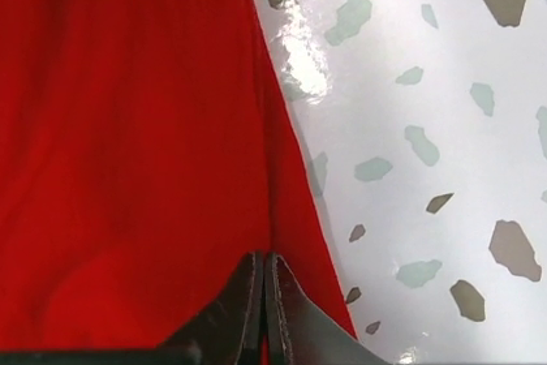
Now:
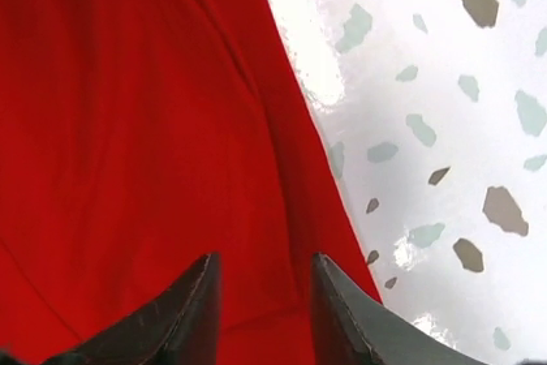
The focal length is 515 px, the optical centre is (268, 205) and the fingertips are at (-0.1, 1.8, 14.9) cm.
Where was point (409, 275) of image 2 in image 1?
[395, 320]
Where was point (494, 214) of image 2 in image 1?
[502, 253]
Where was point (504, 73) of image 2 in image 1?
[526, 84]
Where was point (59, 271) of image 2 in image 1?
out of view
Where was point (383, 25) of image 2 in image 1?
[385, 14]
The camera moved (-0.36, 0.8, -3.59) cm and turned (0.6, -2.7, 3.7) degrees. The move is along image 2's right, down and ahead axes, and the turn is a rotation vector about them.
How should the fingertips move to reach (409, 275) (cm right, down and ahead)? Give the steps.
Match in image 1: (395, 320)
Lens distortion: small
Without the rotation = (395, 320) rotated by (-0.6, 2.7, -3.7) degrees = (429, 318)
Shift in y = 318 - 275 = 43 px
Pixels from centre = 318 - 205 = 113 px
Depth = (focal length * move down - pixels from centre * move ahead) / shift = (515 * 0.8 - 113 * (-3.59)) / 43 = (412 - (-405.67)) / 43 = 817.67 / 43 = 19.0 cm
Right of the camera = (x - centre x) * depth / focal length = (409 - 268) * 19.0 / 515 = 5.2 cm
Down from the camera = (y - centre y) * depth / focal length = (275 - 205) * 19.0 / 515 = 2.6 cm
Offset = (right, down, depth) - fingertips = (5.2, 2.6, 19.0) - (-0.1, 1.8, 14.9) = (5.3, 0.8, 4.1) cm
Between the fingers? no
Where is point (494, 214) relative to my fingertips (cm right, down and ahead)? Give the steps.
Match in image 1: (502, 253)
Lens distortion: small
Without the rotation = (502, 253) rotated by (-0.6, 2.7, -3.7) degrees = (535, 243)
Shift in x = 535 - 494 = 41 px
Pixels from centre = 535 - 268 = 267 px
Depth = (focal length * move right - pixels from centre * move ahead) / shift = (515 * (-0.36) - 267 * (-3.59)) / 41 = (-185.4 - (-958.53)) / 41 = 773.13 / 41 = 18.9 cm
Right of the camera = (x - centre x) * depth / focal length = (494 - 268) * 18.9 / 515 = 8.3 cm
Down from the camera = (y - centre y) * depth / focal length = (214 - 205) * 18.9 / 515 = 0.3 cm
Offset = (right, down, depth) - fingertips = (8.3, 0.3, 18.9) - (-0.1, 1.8, 14.9) = (8.4, -1.5, 4.0) cm
Between the fingers? no
